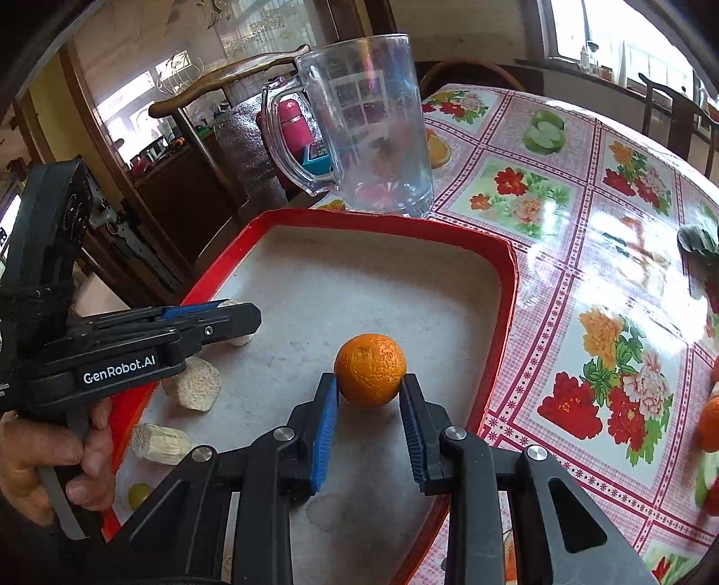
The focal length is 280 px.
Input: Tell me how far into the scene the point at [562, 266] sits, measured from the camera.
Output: 6.2 in.
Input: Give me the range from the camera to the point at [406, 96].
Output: 5.5 in.
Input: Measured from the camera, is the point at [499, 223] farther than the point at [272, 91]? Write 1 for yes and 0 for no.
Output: 1
